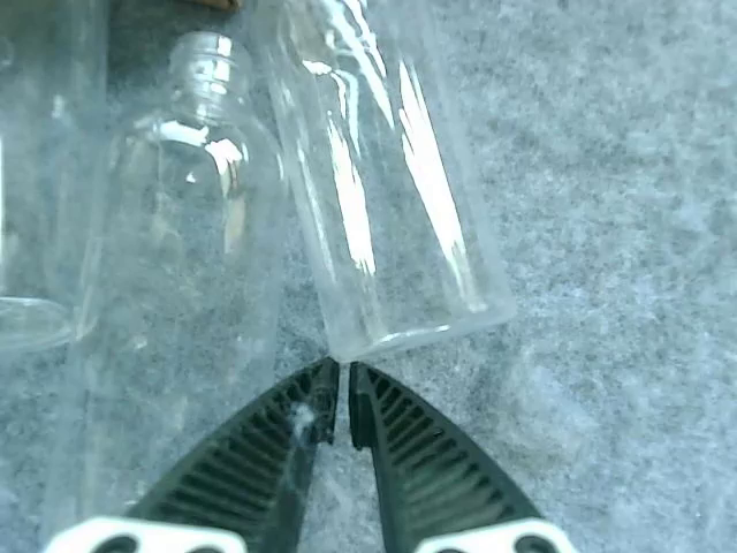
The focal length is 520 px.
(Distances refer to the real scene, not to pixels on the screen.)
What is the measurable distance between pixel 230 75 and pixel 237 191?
1.31 inches

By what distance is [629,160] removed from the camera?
0.479 ft

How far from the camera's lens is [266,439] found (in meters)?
0.10

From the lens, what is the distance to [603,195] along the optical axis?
0.473ft

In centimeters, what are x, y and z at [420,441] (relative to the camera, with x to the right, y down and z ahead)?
(0.7, 3.1, 9.8)

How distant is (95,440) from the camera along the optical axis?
13.0cm

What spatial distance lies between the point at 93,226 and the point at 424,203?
88 mm

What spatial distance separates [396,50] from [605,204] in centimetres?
7.3

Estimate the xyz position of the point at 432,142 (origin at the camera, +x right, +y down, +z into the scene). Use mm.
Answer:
(14, -38, 144)

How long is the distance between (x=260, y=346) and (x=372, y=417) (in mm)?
43

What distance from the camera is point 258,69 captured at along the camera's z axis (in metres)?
0.14

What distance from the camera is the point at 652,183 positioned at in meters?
0.14

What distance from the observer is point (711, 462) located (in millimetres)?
136

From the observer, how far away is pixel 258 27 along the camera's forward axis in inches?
5.76
